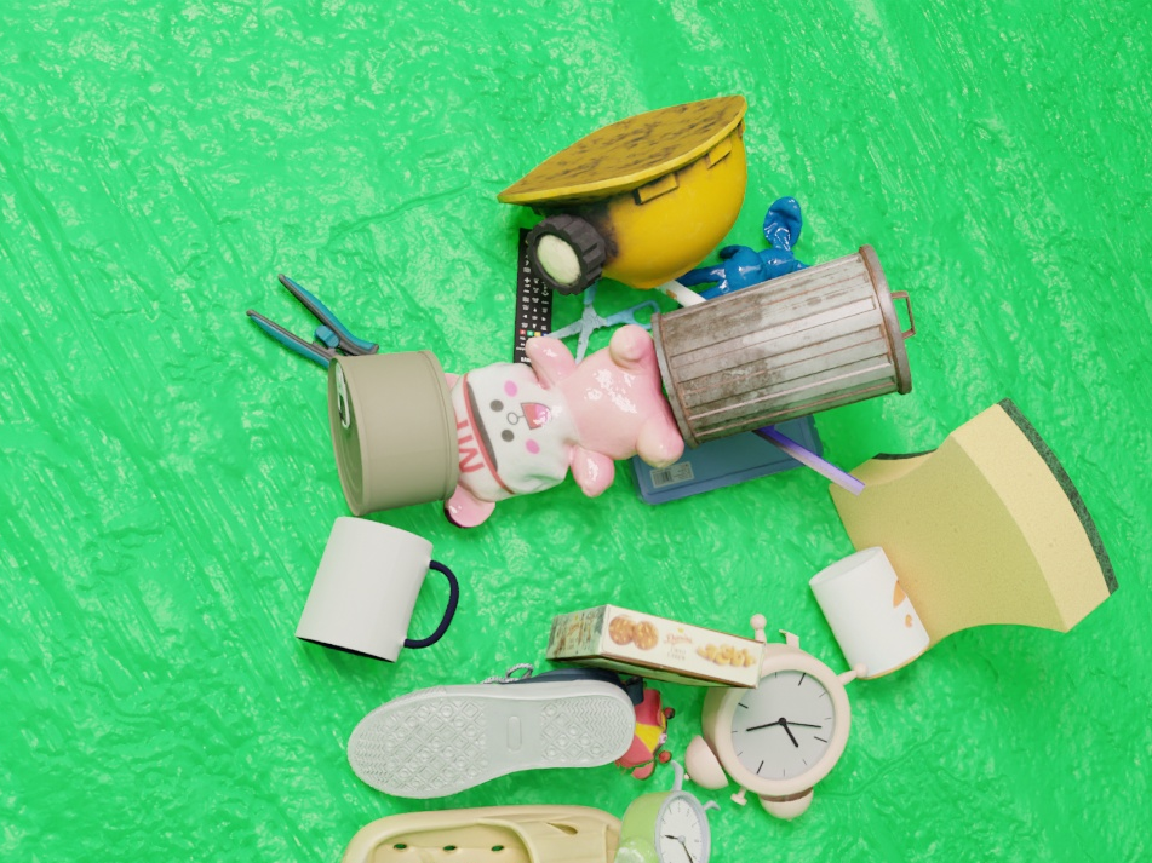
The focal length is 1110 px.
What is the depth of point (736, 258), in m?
1.073
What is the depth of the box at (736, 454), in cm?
105.8
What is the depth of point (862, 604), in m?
1.043
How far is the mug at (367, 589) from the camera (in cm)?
88.1
